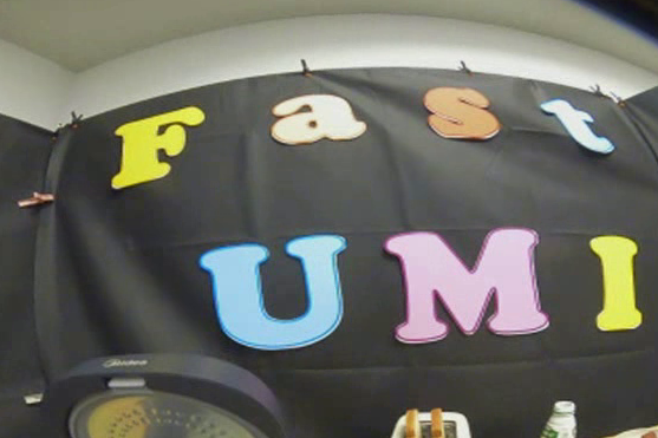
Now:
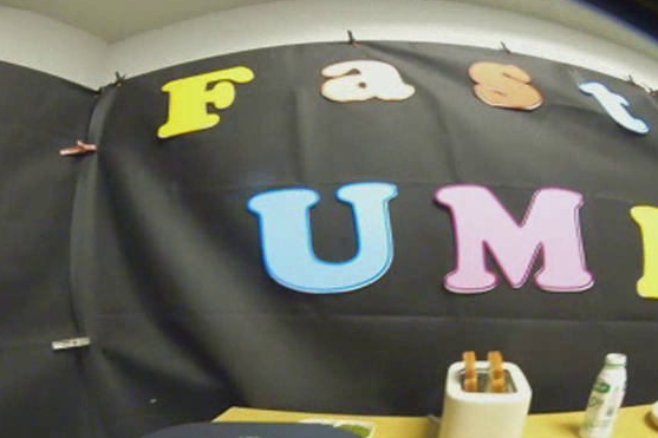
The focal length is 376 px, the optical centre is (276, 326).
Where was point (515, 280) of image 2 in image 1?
[467, 327]
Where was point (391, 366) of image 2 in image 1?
[347, 415]
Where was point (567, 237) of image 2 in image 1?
[521, 279]
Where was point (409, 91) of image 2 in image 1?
[360, 128]
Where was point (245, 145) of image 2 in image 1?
[196, 197]
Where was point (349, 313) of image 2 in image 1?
[303, 367]
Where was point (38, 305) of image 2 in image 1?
[7, 362]
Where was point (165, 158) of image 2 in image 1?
[120, 212]
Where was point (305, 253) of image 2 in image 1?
[257, 310]
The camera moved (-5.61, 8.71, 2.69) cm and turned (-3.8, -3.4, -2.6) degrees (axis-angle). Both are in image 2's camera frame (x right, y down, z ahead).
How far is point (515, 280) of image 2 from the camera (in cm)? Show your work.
In image 1: (467, 327)
Lens distortion: too large to triangulate
Depth ≈ 70.7 cm
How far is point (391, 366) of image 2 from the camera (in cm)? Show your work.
In image 1: (347, 415)
Lens distortion: too large to triangulate
Depth ≈ 82.0 cm
